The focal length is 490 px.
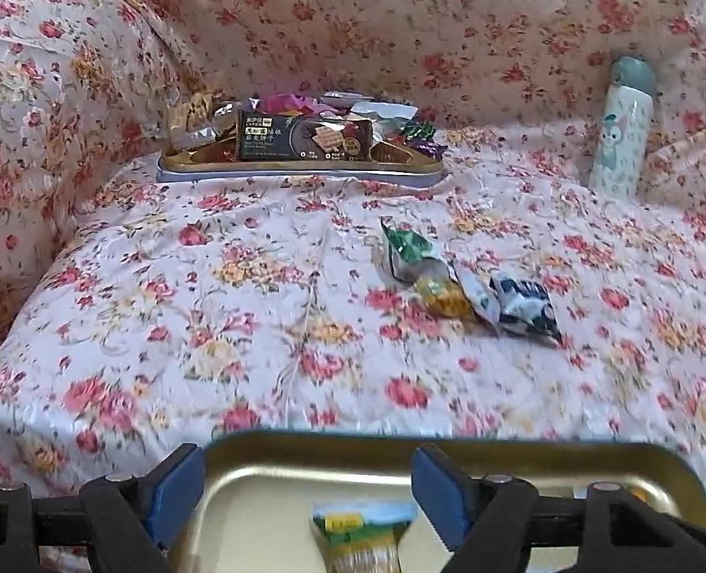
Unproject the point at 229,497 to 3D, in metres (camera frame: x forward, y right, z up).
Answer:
(0.243, -0.066, -0.113)

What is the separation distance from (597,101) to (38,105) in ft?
2.18

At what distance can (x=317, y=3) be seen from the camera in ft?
1.70

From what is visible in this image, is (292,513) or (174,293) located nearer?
(292,513)

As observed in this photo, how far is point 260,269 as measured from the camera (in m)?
0.39

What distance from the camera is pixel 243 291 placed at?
36.4cm

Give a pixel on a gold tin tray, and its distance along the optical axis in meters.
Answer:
(252, 503), 0.242 meters

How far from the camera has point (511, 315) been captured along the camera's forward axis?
33.5 centimetres

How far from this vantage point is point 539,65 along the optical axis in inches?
22.35

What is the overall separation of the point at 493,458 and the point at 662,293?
0.925 feet

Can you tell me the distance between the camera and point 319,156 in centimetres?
48.7

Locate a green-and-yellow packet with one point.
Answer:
[364, 546]

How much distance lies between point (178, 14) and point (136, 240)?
1.160 feet

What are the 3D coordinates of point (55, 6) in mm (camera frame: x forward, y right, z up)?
(386, -298, 305)

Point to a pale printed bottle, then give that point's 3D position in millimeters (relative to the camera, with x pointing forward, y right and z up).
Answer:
(623, 126), at (529, 338, 206)

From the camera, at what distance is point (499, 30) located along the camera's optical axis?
52.7 centimetres

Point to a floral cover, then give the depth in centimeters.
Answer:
(238,318), 34.0 centimeters

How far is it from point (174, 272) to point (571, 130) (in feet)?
1.80

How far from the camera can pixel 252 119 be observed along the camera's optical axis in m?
0.48

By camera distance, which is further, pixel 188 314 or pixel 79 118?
pixel 79 118

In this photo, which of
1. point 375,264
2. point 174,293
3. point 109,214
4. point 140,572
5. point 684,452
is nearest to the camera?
point 140,572
